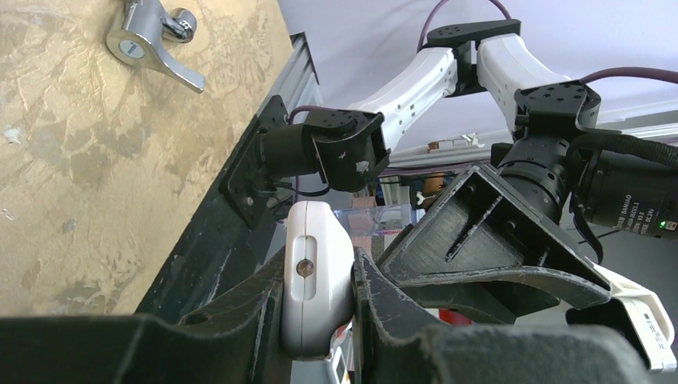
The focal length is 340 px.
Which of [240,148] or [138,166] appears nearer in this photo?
[138,166]

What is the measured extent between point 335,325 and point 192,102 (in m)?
0.278

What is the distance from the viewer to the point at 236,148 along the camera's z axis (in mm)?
375

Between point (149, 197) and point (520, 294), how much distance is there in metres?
0.271

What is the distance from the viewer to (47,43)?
19.3cm

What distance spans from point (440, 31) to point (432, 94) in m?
0.113

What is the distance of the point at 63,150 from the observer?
19.5 centimetres

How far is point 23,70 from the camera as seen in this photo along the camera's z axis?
18.0cm

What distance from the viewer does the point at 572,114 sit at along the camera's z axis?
272 mm

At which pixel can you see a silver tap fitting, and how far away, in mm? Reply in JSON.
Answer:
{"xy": [152, 40], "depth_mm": 228}

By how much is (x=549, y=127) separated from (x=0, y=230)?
0.366 m

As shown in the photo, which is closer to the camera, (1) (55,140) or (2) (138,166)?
(1) (55,140)

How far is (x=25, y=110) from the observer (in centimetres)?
17.9

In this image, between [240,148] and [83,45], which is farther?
[240,148]

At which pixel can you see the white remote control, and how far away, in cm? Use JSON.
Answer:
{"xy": [316, 264], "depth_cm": 10.1}

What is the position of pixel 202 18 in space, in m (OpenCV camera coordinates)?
(-0.139, -0.174, 0.335)

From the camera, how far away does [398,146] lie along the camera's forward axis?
0.777 metres

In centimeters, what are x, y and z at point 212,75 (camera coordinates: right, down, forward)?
(-13.2, -11.9, 34.2)

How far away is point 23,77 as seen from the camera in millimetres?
180
